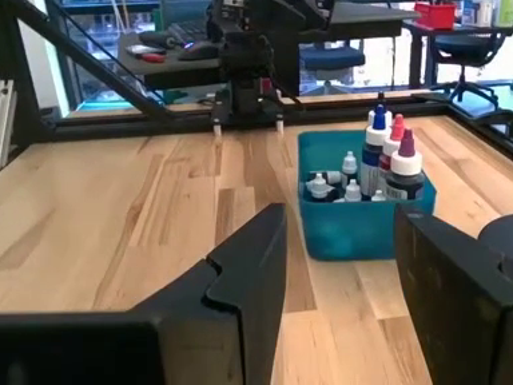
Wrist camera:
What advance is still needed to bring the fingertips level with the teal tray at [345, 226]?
The teal tray at [345, 226] is 24.0 centimeters ahead.
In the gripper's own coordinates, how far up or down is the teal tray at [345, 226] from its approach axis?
You'd move 14.7 centimeters down.
